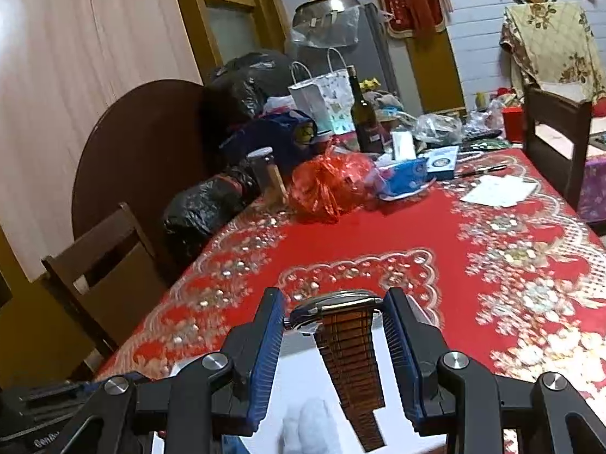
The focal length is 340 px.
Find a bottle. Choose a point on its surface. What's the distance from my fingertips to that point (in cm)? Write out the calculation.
Where the fingertips would meet: at (329, 305), depth ≈ 12.9 cm
Bottle: at (362, 111), depth ≈ 100.7 cm
Forward = object depth − fingertip depth = 100.7 − 12.9 = 87.8 cm
Right of the fingertips ≈ 10.8 cm
Down from the fingertips ≈ -35.0 cm
Total distance = √(forward² + right² + down²) = √(87.8² + 10.8² + (-35.0)²) = 95.1 cm
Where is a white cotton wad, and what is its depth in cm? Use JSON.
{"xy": [311, 440], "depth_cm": 25.1}
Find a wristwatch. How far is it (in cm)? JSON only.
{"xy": [341, 318], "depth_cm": 11.7}
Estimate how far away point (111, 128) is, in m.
1.125
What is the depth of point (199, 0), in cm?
164.0
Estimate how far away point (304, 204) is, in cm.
83.3
